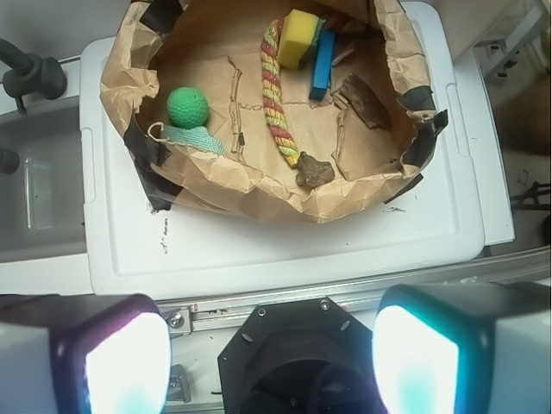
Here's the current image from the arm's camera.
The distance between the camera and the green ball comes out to 26.9 cm.
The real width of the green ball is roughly 4.0 cm.
